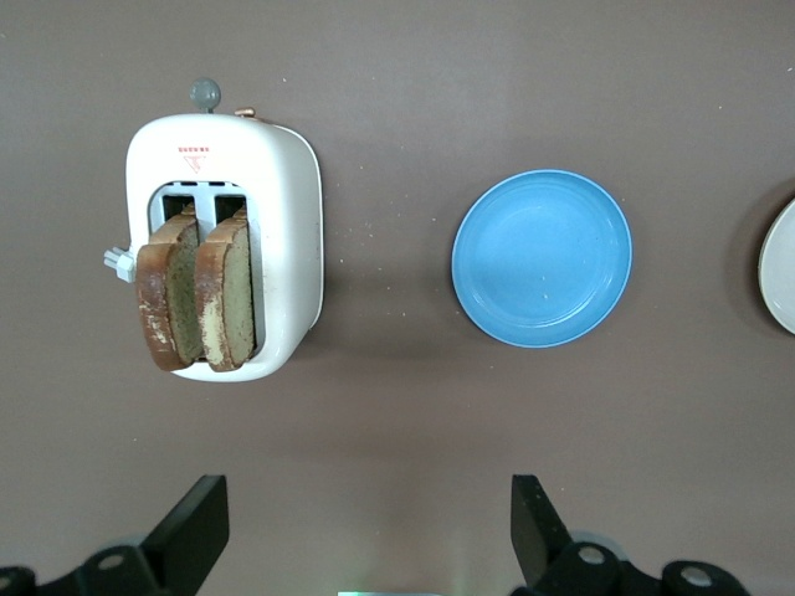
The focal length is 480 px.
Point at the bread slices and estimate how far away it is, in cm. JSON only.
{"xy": [199, 292], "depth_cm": 32.1}
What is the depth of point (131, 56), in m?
0.50
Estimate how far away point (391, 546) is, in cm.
65.8
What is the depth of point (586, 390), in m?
0.60
